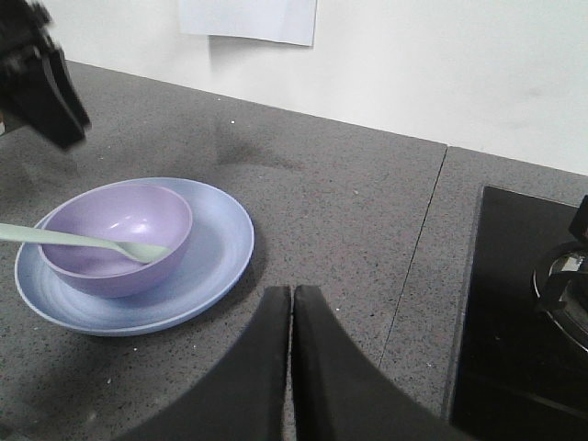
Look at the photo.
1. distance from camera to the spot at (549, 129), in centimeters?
62.5 centimeters.
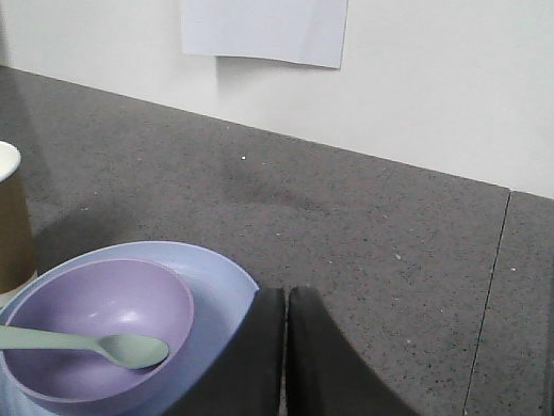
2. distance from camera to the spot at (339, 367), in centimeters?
8.5 centimeters.
